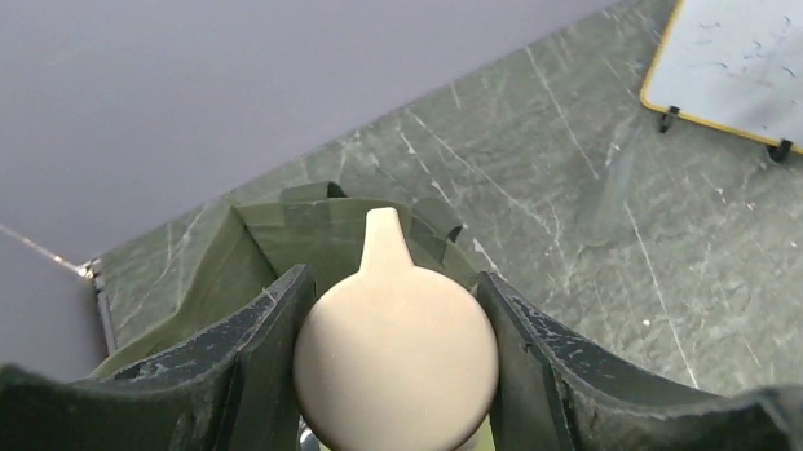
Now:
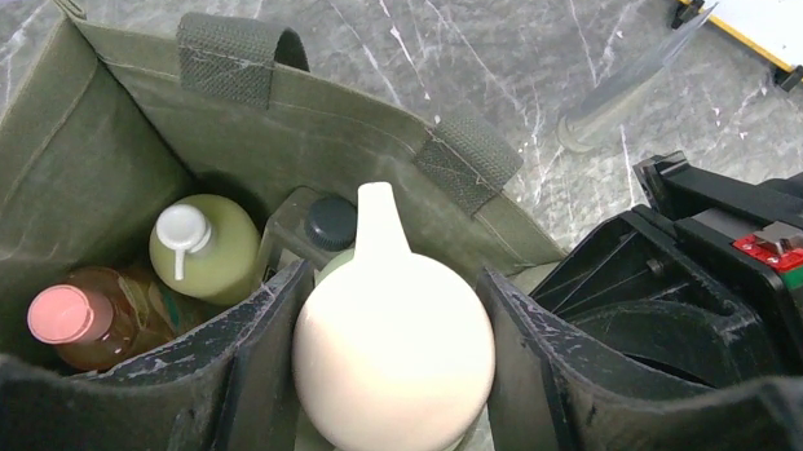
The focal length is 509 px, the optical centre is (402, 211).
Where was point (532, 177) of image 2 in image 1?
[560, 274]
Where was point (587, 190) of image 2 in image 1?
[611, 276]
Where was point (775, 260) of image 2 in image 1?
moved
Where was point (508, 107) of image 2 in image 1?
[531, 222]
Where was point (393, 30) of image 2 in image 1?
[433, 182]
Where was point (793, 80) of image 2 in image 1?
[782, 152]
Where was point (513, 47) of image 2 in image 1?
[529, 175]
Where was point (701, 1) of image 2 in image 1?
[676, 108]
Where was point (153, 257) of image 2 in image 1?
hidden
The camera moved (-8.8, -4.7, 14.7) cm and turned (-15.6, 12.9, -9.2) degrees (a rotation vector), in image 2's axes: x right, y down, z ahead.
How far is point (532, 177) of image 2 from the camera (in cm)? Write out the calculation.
Match in image 1: (560, 274)
Lens distortion: small
Without the rotation = (560, 274) rotated by (15.6, -12.9, 9.2) degrees = (440, 149)
Disparity in x = 440 − 532 = -92 px
Pixels from centre = 440 − 402 = 38 px
Depth = (focal length × move right − pixels from centre × move ahead) ÷ disparity = (509 × (-8.8) − 38 × 14.7) ÷ (-92) = (-4479.2 − 558.6) ÷ (-92) = -5037.8 ÷ (-92) = 54.8 cm
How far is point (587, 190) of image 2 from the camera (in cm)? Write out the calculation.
Match in image 1: (611, 276)
Lens distortion: small
Without the rotation = (611, 276) rotated by (15.6, -12.9, 9.2) degrees = (485, 159)
Disparity in x = 485 − 587 = -102 px
Pixels from centre = 485 − 402 = 83 px
Depth = (focal length × move right − pixels from centre × move ahead) ÷ disparity = (509 × (-8.8) − 83 × 14.7) ÷ (-102) = (-4479.2 − 1220.1) ÷ (-102) = -5699.3 ÷ (-102) = 55.9 cm
